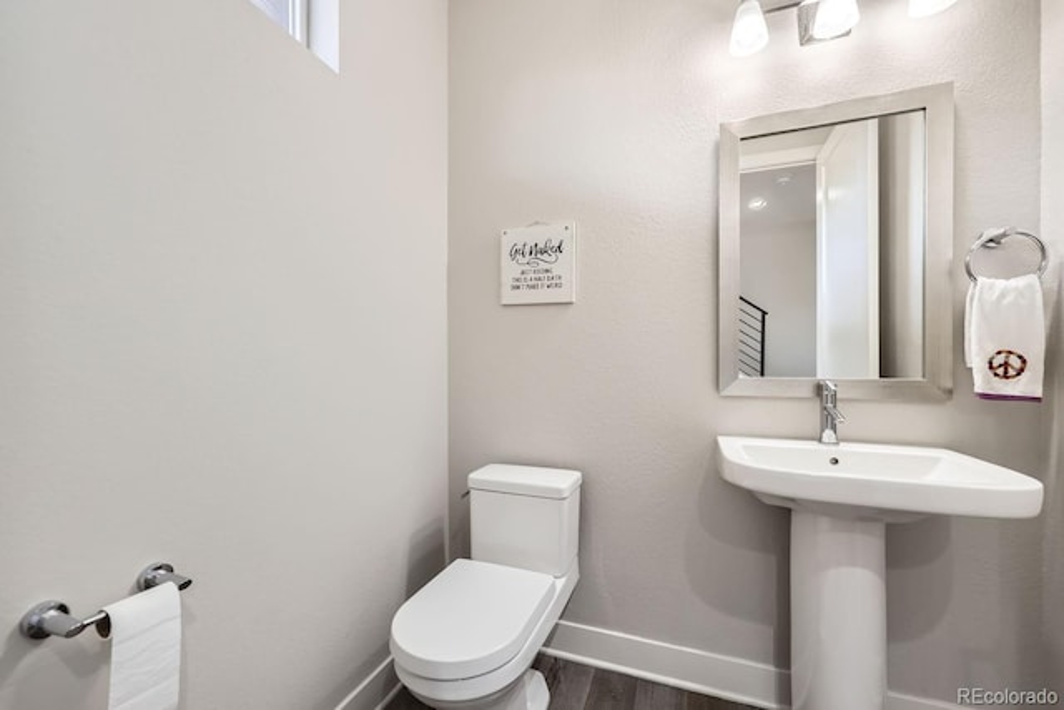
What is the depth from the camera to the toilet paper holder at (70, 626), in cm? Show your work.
Opposite edges: (22, 636), (190, 578)
True span parallel to the image plane ≈ 27.3 cm
Span in the image = √((190 − 22)² + (636 − 578)²) = 178 px
Focal length ≈ 430 px
Depth = focal length × true span ÷ span in the image = 430 × 27.3 ÷ 178 = 65.9 cm
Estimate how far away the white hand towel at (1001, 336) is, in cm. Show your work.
Opposite edges: (1006, 279), (1006, 399)
True span parallel to the image plane ≈ 31.4 cm
Span in the image = 399 − 279 = 120 px
Depth = focal length × true span ÷ span in the image = 430 × 31.4 ÷ 120 = 112.5 cm
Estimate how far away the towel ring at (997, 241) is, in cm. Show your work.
Opposite edges: (964, 261), (1048, 253)
True span parallel to the image plane ≈ 23.4 cm
Span in the image = √((1048 − 964)² + (261 − 253)²) = 84 px
Depth = focal length × true span ÷ span in the image = 430 × 23.4 ÷ 84 = 119.8 cm
